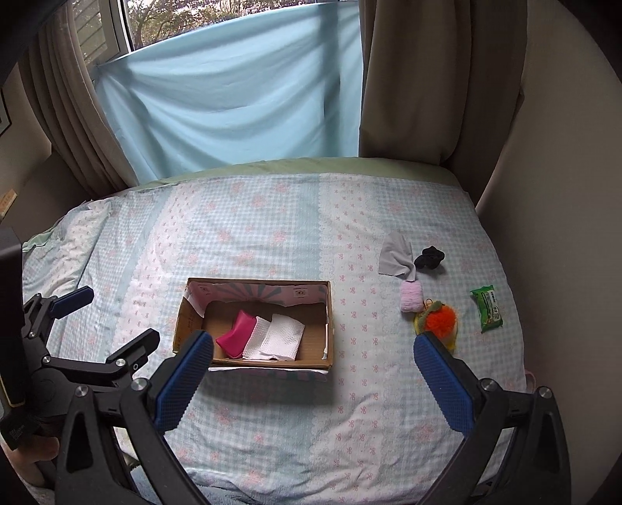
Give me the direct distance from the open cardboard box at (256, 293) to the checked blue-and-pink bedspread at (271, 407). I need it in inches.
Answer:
9.8 inches
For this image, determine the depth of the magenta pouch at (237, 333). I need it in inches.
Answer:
18.3 inches
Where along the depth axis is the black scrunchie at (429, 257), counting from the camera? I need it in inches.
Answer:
21.2 inches
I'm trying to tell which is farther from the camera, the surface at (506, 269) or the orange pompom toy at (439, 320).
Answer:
the surface at (506, 269)
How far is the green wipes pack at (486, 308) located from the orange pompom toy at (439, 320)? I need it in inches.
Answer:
6.6 inches
